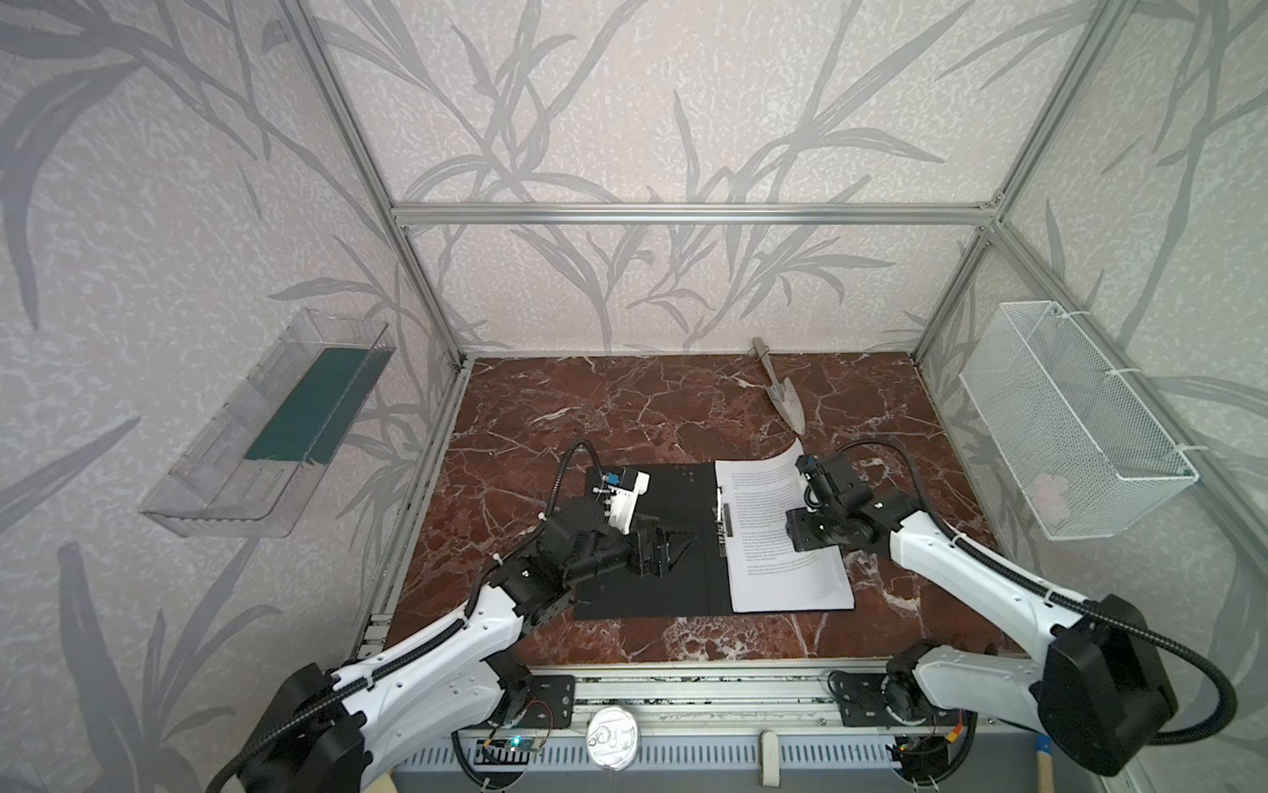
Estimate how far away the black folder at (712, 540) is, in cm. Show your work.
Opposite edges: (710, 463), (714, 616)
Real size ≈ 30.2 cm
Size in pixels = √((714 - 710)² + (616 - 463)²) = 153 px
Focal length ≈ 490 px
Depth = focal length × real size / size in pixels = 490 × 30.2 / 153 = 96.7 cm
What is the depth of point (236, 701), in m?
0.646
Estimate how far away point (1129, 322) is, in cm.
72.5
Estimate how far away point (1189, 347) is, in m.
0.642
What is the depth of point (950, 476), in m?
1.027
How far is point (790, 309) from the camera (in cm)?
118.2
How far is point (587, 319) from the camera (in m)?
1.197
